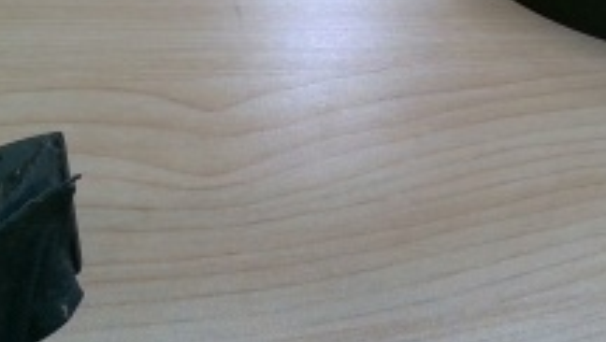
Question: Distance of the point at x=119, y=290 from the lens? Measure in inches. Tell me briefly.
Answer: The point at x=119, y=290 has a depth from the camera of 5.4 in.

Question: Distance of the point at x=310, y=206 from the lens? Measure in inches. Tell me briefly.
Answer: The point at x=310, y=206 has a depth from the camera of 6.2 in.

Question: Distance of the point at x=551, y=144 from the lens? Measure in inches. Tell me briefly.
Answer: The point at x=551, y=144 has a depth from the camera of 7.2 in.

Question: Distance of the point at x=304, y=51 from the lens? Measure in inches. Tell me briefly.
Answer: The point at x=304, y=51 has a depth from the camera of 7.9 in.

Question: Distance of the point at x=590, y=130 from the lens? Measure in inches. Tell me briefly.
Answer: The point at x=590, y=130 has a depth from the camera of 7.5 in.

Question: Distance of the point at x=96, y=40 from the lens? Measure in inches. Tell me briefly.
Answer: The point at x=96, y=40 has a depth from the camera of 7.6 in.

